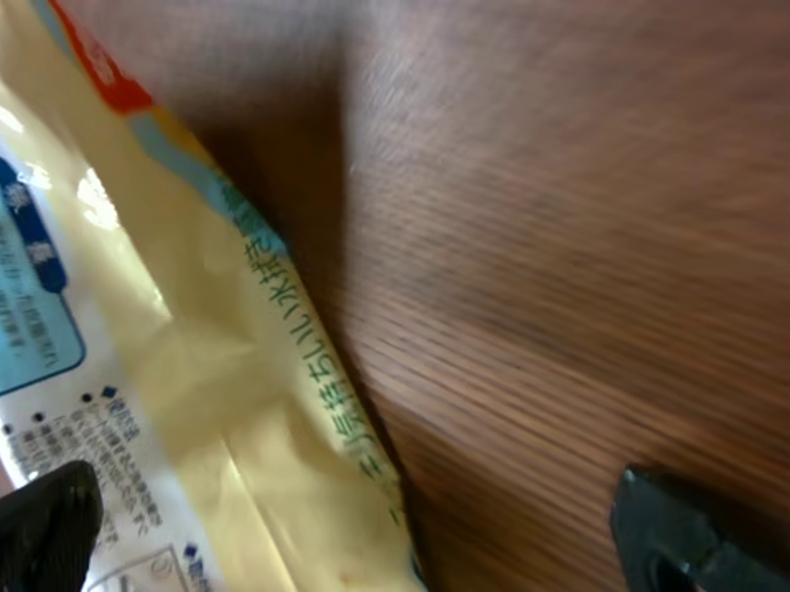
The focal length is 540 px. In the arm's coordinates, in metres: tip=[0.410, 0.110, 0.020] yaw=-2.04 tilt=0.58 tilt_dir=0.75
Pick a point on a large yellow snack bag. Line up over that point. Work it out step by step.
Large yellow snack bag: at (144, 351)
Spot straight below the gripper: (433, 418)
Error right in the image ~ -0.050 m
Error up in the image ~ 0.019 m
Image right, in the arm's axes = (cos(yaw), sin(yaw)) = (cos(-2.04), sin(-2.04)) = (-0.452, -0.892)
Image up, in the arm's axes = (-sin(yaw), cos(yaw)) = (0.892, -0.452)
Move = error right * image right + error up * image up = -0.050 * (-0.452, -0.892) + 0.019 * (0.892, -0.452) = (0.040, 0.036) m
New position = tip + move = (0.410, 0.110) + (0.040, 0.036) = (0.450, 0.146) m
Length of the move = sqrt(0.040**2 + 0.036**2) = 0.054 m
Already lined up (within 0.02 m)? 0.054 >= 0.02, so no
